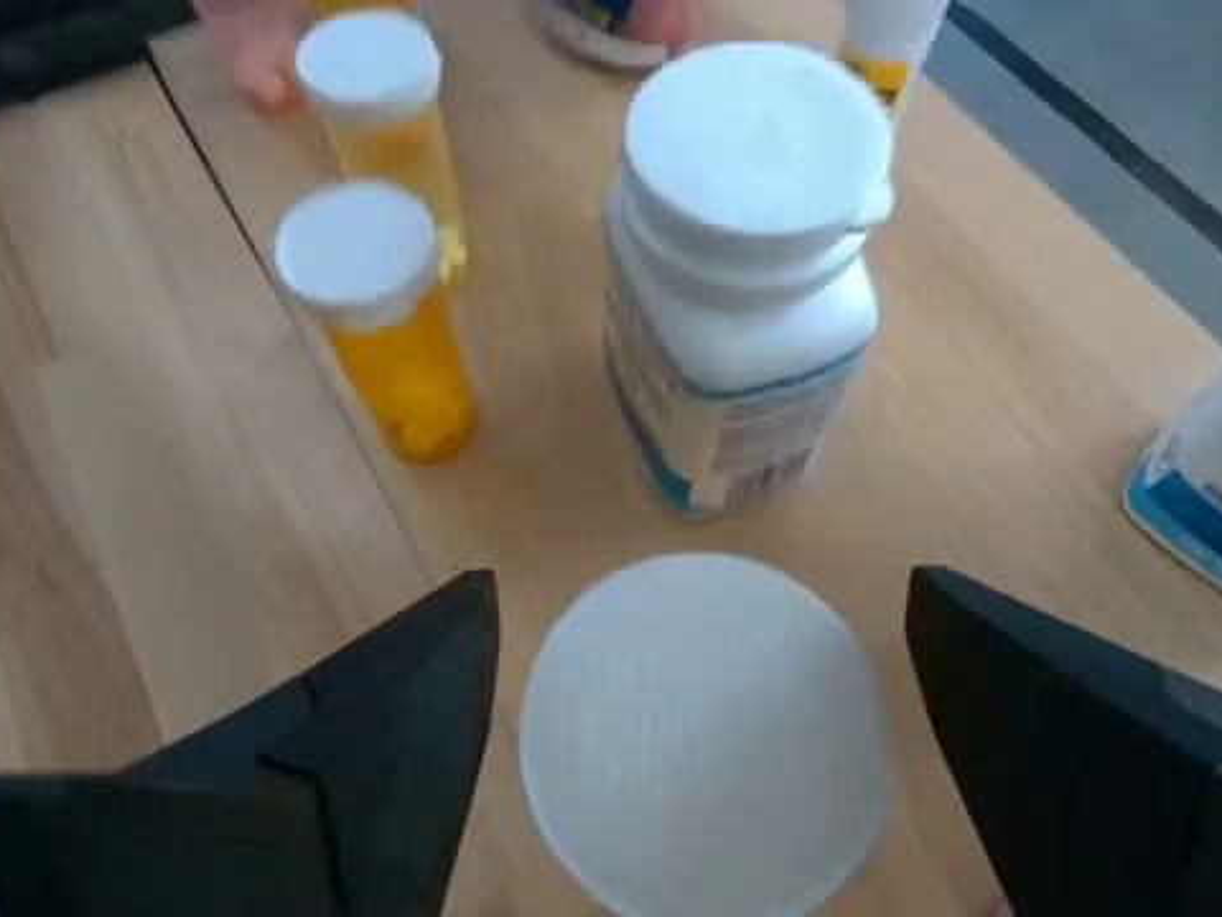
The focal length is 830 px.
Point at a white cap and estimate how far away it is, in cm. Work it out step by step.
Position in the image: (357, 245)
Edges: (276, 255), (439, 255)
Size in the image = 439 - 276 = 163 px
Real size ≈ 2.5 cm
Distance from the camera = focal length * real size / size in the image = 830 * 2.5 / 163 = 12.7 cm
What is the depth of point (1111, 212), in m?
1.531
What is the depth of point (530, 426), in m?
0.182
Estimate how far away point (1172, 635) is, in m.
0.166
